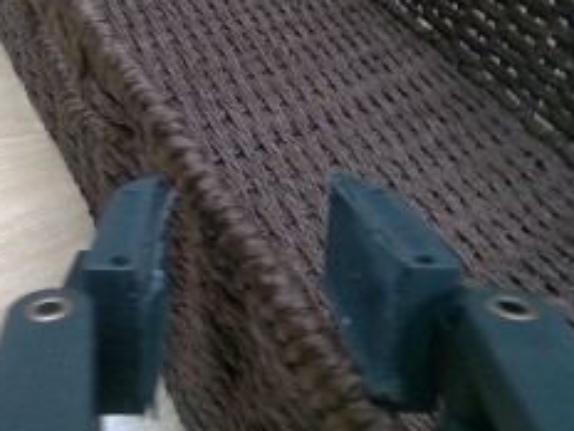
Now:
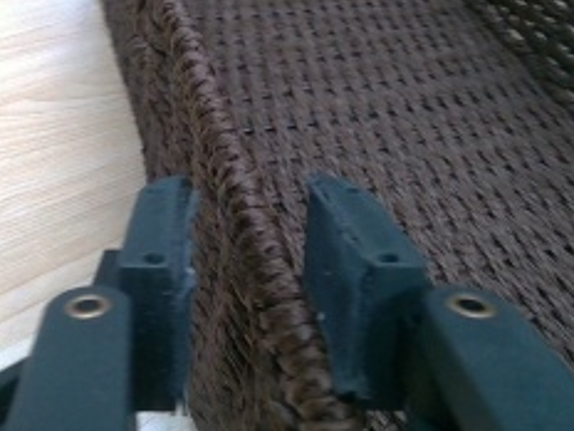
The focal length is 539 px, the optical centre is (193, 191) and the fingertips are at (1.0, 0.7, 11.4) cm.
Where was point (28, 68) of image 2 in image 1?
out of view
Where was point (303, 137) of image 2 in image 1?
[252, 164]
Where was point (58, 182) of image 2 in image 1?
out of view
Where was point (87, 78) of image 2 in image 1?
[20, 114]
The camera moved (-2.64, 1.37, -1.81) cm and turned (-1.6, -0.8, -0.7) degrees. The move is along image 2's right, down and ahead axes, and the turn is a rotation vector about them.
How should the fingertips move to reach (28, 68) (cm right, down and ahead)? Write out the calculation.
Same point in image 1: out of view, so can't triangulate
Estimated depth ~ 30.5 cm
Right of the camera = (x - centre x) * depth / focal length = (28 - 193) * 30.5 / 539 = -9.3 cm
Down from the camera = (y - centre y) * depth / focal length = (68 - 191) * 30.5 / 539 = -7.0 cm
Offset = (right, down, depth) - fingertips = (-9.3, -7.0, 30.5) - (1.0, 0.7, 11.4) = (-10.3, -7.7, 19.1) cm
Between the fingers? no
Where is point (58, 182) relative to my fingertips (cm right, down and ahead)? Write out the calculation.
Same point in image 1: out of view, so can't triangulate
Estimated depth ~ 25.3 cm
Right of the camera = (x - centre x) * depth / focal length = (58 - 193) * 25.3 / 539 = -6.3 cm
Down from the camera = (y - centre y) * depth / focal length = (182 - 191) * 25.3 / 539 = -0.4 cm
Offset = (right, down, depth) - fingertips = (-6.3, -0.4, 25.3) - (1.0, 0.7, 11.4) = (-7.3, -1.1, 13.9) cm
Between the fingers? no
